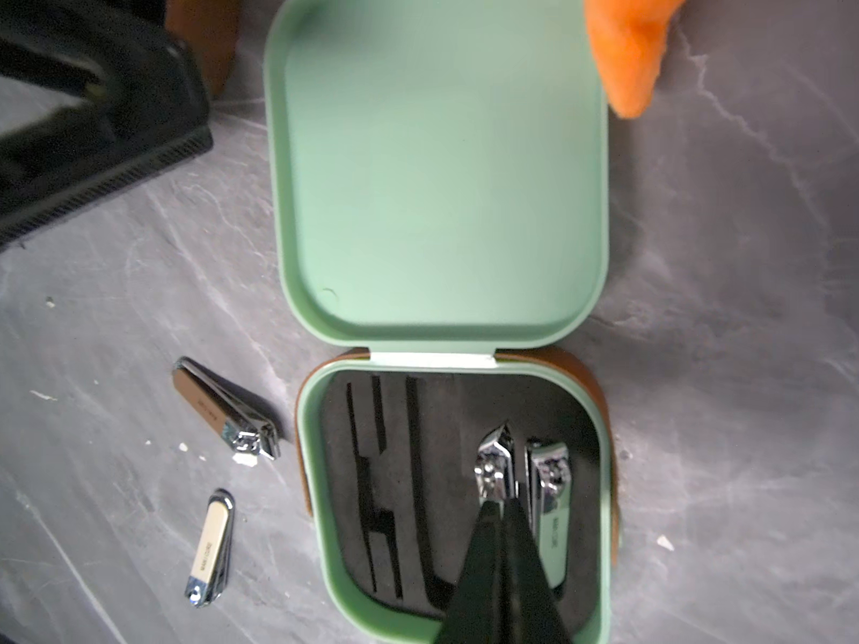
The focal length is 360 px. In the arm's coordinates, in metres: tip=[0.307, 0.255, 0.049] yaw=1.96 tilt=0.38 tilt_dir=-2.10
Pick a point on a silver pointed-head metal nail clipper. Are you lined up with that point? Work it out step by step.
Silver pointed-head metal nail clipper: at (494, 468)
Going straight down, the gripper lands at: (503, 468)
Offset right in the picture ≈ -0.003 m
Offset up in the picture ≈ 0.000 m
Picture right, in the arm's axes = (cos(yaw), sin(yaw)) = (cos(1.96), sin(1.96)) = (-0.379, 0.925)
Picture up, in the arm's axes = (-sin(yaw), cos(yaw)) = (-0.925, -0.379)
Move = offset right × picture right + offset up × picture up = -0.003 × (-0.379, 0.925) + 0.000 × (-0.925, -0.379) = (0.001, -0.003) m
Goal = tip + move = (0.307, 0.255) + (0.001, -0.003) = (0.308, 0.252) m
Distance to move = √(0.001² + (-0.003)²) = 0.003 m
Lined up (within 0.02 m)? 0.003 < 0.02, so yes
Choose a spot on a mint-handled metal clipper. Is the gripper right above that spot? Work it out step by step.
Mint-handled metal clipper: at (552, 502)
Going straight down, the gripper lands at: (503, 468)
Offset right in the picture ≈ 0.016 m
Offset up in the picture ≈ -0.010 m
Picture right, in the arm's axes = (cos(yaw), sin(yaw)) = (cos(1.96), sin(1.96)) = (-0.379, 0.925)
Picture up, in the arm's axes = (-sin(yaw), cos(yaw)) = (-0.925, -0.379)
Move = offset right × picture right + offset up × picture up = 0.016 × (-0.379, 0.925) + (-0.010) × (-0.925, -0.379) = (0.003, 0.019) m
Goal = tip + move = (0.307, 0.255) + (0.003, 0.019) = (0.310, 0.274) m
Distance to move = √(0.003² + 0.019²) = 0.019 m
Lined up (within 0.02 m)? 0.019 < 0.02, so yes
